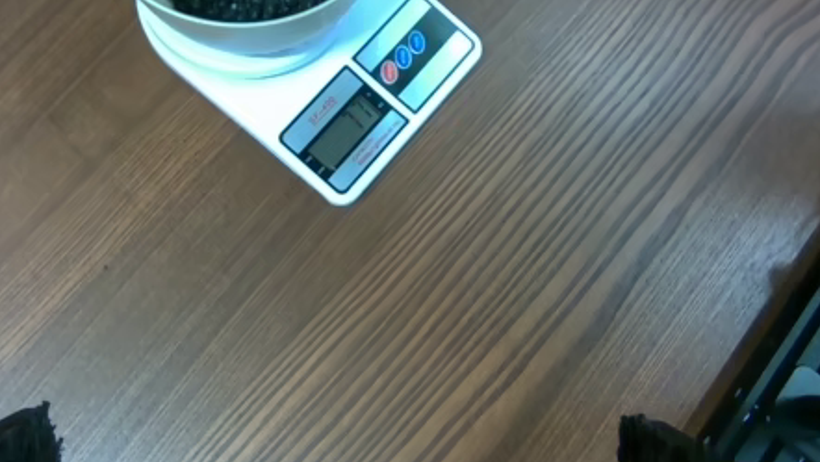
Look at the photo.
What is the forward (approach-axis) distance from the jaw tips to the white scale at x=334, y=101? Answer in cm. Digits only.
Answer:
31.1
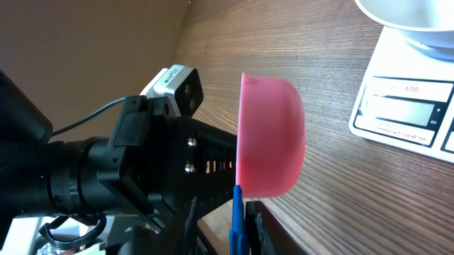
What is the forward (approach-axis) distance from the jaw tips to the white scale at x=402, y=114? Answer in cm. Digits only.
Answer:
12.3
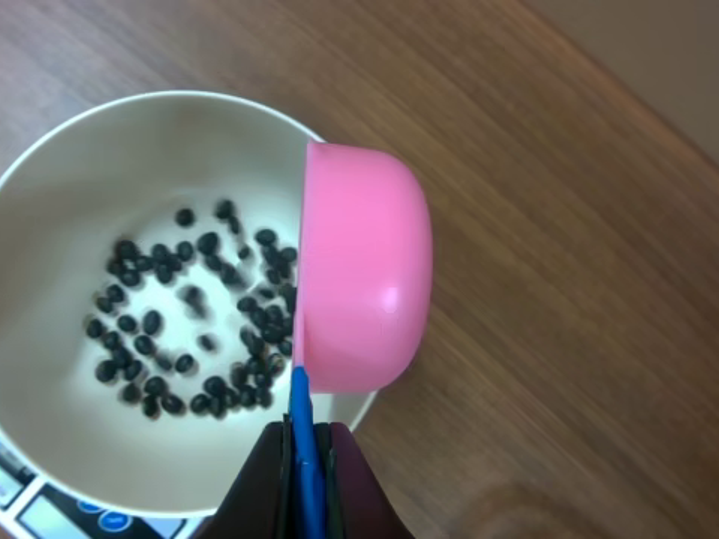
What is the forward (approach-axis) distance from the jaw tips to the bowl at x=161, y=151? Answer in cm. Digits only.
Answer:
15.8
